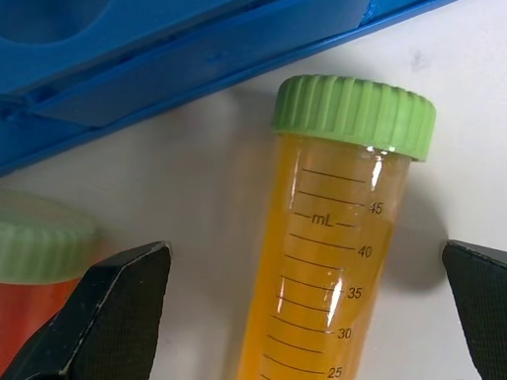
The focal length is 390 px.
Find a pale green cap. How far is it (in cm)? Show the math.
Location: (380, 116)
Endpoints: (277, 98), (433, 128)
Size in the image = sqrt((433 - 277)**2 + (128 - 98)**2) = 159 px
Actual size ~ 3.4 cm
Depth = focal length * actual size / size in the image = 390 * 3.4 / 159 = 8.3 cm
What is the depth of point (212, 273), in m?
0.109
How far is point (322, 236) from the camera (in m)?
0.084
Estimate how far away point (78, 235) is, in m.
0.090
